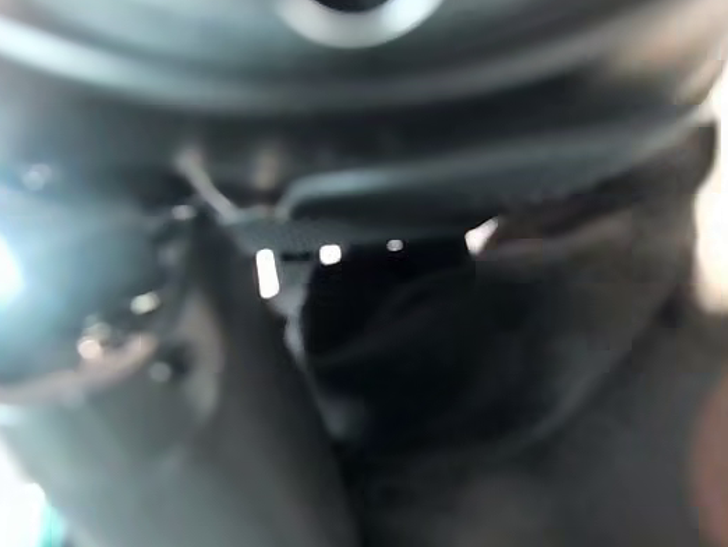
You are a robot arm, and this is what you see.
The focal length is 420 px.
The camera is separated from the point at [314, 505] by 8.0 cm.
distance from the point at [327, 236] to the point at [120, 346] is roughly 4.2 cm
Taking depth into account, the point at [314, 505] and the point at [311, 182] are 6.0 cm apart.
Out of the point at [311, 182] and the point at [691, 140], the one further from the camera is the point at [691, 140].
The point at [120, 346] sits 4.8 cm from the camera.
